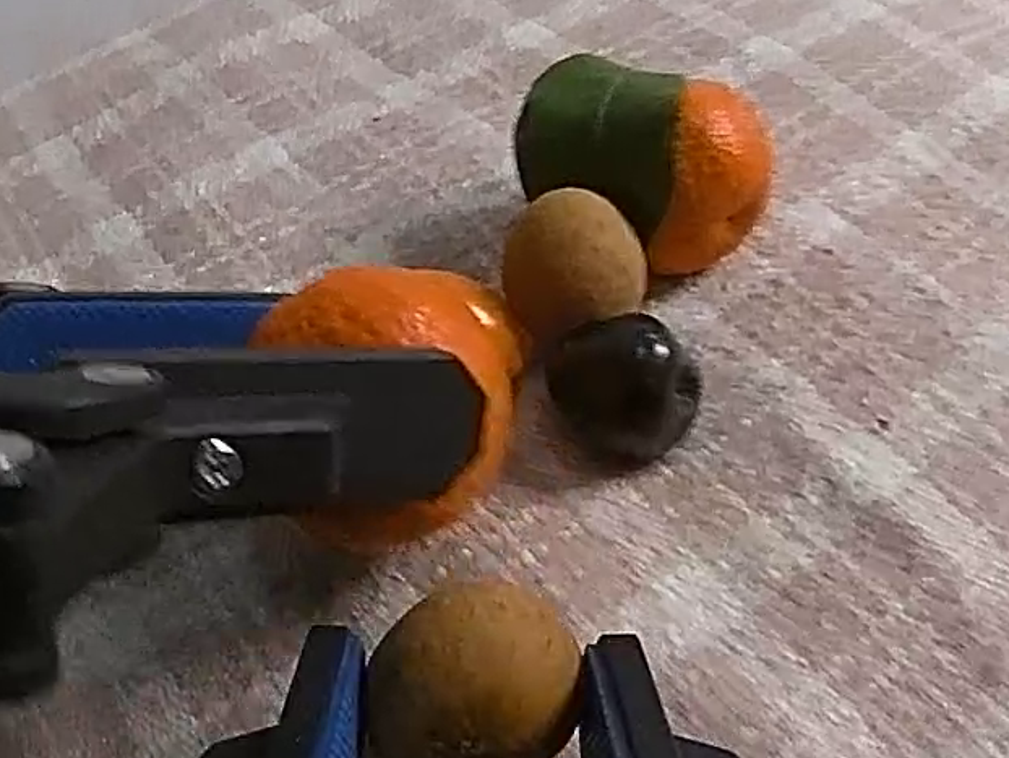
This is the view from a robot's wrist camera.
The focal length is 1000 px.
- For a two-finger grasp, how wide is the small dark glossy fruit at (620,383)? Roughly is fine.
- Approximately 1in.
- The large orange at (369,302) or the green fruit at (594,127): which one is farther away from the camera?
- The green fruit.
